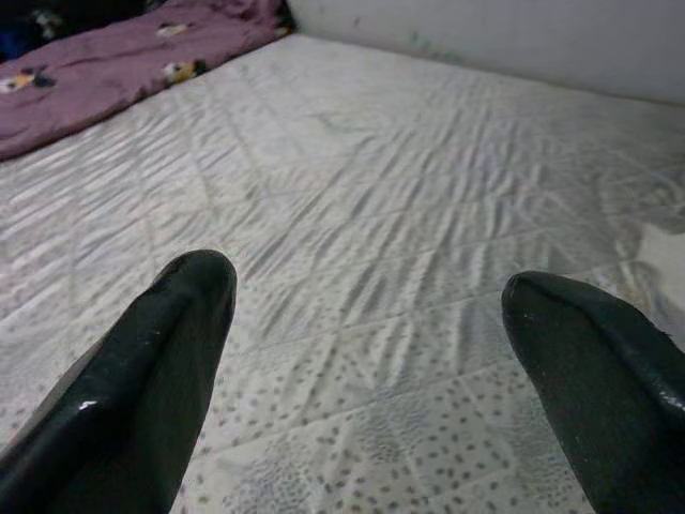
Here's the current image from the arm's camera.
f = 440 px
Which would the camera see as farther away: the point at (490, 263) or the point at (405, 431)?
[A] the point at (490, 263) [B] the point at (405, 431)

A

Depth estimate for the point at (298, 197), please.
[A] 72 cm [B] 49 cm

A

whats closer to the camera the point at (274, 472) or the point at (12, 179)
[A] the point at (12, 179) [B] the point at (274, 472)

B

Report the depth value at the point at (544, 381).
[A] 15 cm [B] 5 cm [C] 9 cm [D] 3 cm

C

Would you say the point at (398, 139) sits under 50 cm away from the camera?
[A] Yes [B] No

B

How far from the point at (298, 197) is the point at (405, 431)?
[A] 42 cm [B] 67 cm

A

